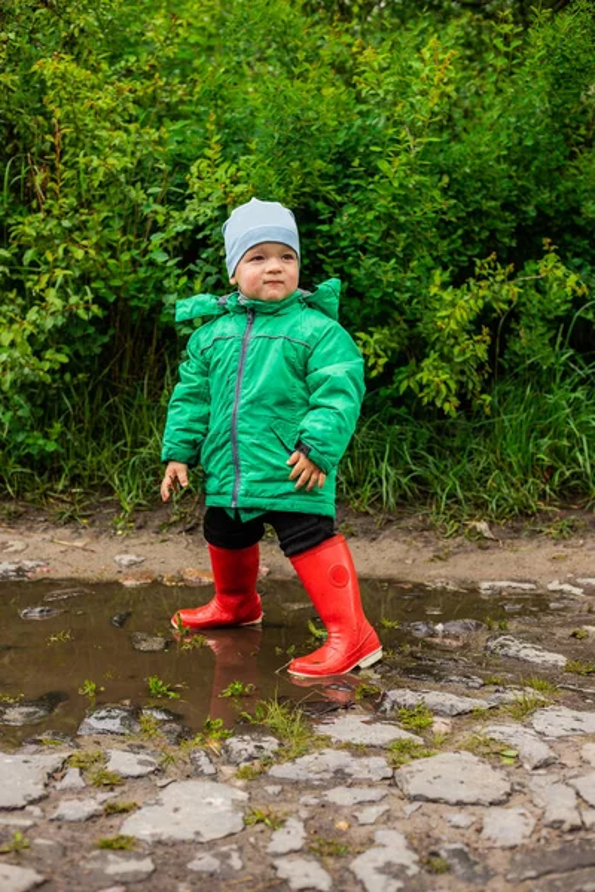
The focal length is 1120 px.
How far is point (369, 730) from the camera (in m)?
3.00
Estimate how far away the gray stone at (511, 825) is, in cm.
242.4
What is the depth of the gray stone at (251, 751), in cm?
288.1
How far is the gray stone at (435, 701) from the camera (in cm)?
320.3
